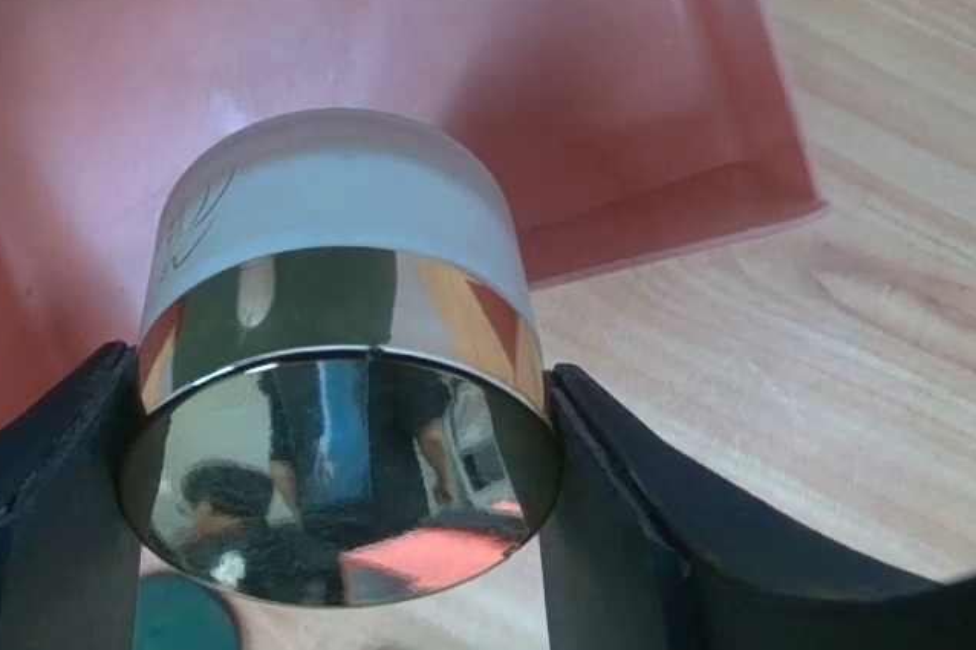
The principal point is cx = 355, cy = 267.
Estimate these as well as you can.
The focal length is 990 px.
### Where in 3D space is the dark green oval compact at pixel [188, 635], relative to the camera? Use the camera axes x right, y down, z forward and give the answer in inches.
(-2.3, 5.0, 13.4)

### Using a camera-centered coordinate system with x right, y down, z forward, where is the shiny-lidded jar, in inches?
(-0.1, 1.0, 4.7)

